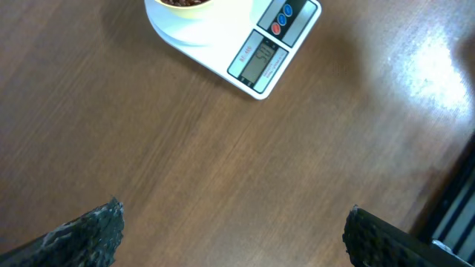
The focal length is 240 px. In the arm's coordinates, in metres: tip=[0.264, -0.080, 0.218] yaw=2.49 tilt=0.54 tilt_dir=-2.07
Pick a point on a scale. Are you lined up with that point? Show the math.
Scale: pixel (243, 43)
Spot straight below the gripper: (252, 172)
Offset right in the image ≈ -0.012 m
Offset up in the image ≈ 0.168 m
Image right, in the arm's axes = (cos(yaw), sin(yaw)) = (cos(2.49), sin(2.49)) = (-0.795, 0.606)
Image up, in the arm's axes = (-sin(yaw), cos(yaw)) = (-0.606, -0.795)
Move = offset right * image right + offset up * image up = -0.012 * (-0.795, 0.606) + 0.168 * (-0.606, -0.795) = (-0.092, -0.141) m
Goal = tip + move = (0.264, -0.080) + (-0.092, -0.141) = (0.172, -0.221) m
Distance to move = sqrt((-0.092)^2 + (-0.141)^2) = 0.168 m
Lined up (within 0.02 m)? 0.168 >= 0.02, so no
